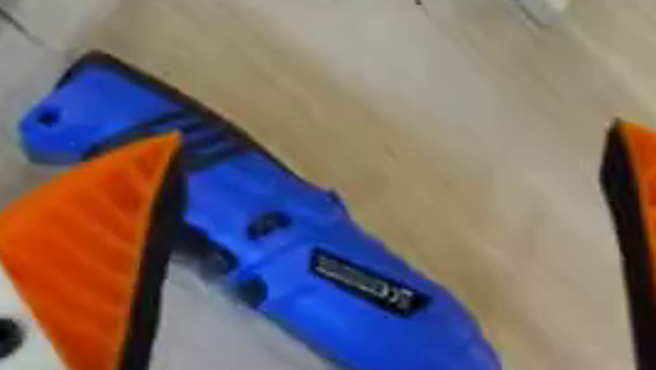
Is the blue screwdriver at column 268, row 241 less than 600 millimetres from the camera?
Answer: yes
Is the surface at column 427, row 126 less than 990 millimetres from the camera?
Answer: yes
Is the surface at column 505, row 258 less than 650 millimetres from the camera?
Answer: yes
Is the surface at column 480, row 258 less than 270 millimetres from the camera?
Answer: no
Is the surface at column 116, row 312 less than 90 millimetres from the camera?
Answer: no
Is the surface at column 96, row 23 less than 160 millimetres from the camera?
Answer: no
